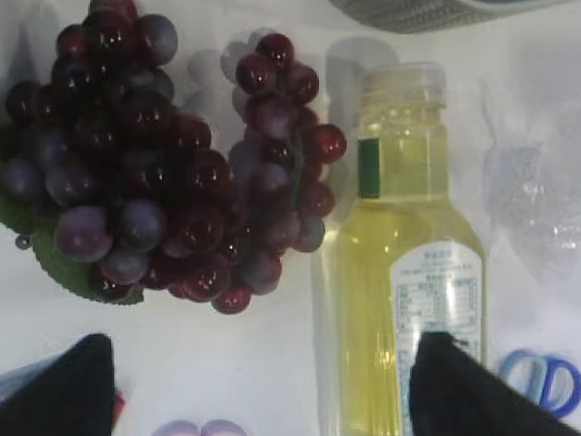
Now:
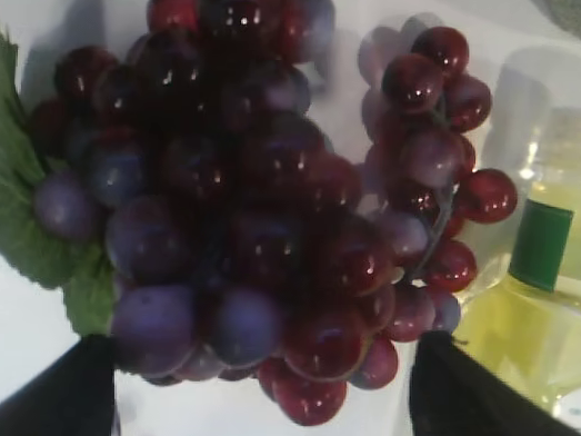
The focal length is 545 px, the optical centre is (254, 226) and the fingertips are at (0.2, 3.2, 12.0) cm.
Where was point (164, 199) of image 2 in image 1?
[79, 155]
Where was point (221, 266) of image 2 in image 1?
[123, 193]
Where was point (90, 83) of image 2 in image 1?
[28, 103]
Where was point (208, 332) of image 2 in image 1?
[117, 228]
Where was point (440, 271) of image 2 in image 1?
[306, 202]
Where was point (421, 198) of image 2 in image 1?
[277, 149]
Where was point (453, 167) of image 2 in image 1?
[290, 122]
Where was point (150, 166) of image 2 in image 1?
[68, 138]
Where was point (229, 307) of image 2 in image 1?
[128, 210]
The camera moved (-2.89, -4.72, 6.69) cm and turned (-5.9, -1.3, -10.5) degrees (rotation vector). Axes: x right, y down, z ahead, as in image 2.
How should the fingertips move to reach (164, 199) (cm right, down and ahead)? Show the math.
In image 1: (79, 155)
Lens distortion: small
Without the rotation = (79, 155) rotated by (5.9, 1.3, 10.5) degrees = (110, 68)
Parallax in y = 68 - 199 = -131 px
Pixels from centre = 68 - 226 = -158 px
Depth = (focal length * move down - pixels from centre * move ahead) / parallax = (545 * (-4.72) - (-158) * 6.69) / (-131) = (-2572.4 - (-1057.02)) / (-131) = -1515.38 / (-131) = 11.6 cm
Right of the camera = (x - centre x) * depth / focal length = (164 - 254) * 11.6 / 545 = -1.9 cm
Down from the camera = (y - centre y) * depth / focal length = (199 - 226) * 11.6 / 545 = -0.6 cm
Offset = (right, down, depth) - fingertips = (-1.9, -0.6, 11.6) - (0.2, 3.2, 12.0) = (-2.1, -3.8, -0.4) cm
Between the fingers? no
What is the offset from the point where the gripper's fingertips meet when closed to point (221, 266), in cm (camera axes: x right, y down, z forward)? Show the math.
In image 1: (123, 193)
Lens distortion: small
Without the rotation = (123, 193) rotated by (5.9, 1.3, 10.5) degrees = (148, 114)
Parallax in y = 114 - 266 = -152 px
Pixels from centre = 114 - 226 = -112 px
Depth = (focal length * move down - pixels from centre * move ahead) / parallax = (545 * (-4.72) - (-112) * 6.69) / (-152) = (-2572.4 - (-749.28)) / (-152) = -1823.12 / (-152) = 12.0 cm
Right of the camera = (x - centre x) * depth / focal length = (221 - 254) * 12.0 / 545 = -0.7 cm
Down from the camera = (y - centre y) * depth / focal length = (266 - 226) * 12.0 / 545 = 0.9 cm
Offset = (right, down, depth) - fingertips = (-0.7, 0.9, 12.0) - (0.2, 3.2, 12.0) = (-0.9, -2.3, 0.0) cm
Between the fingers? no
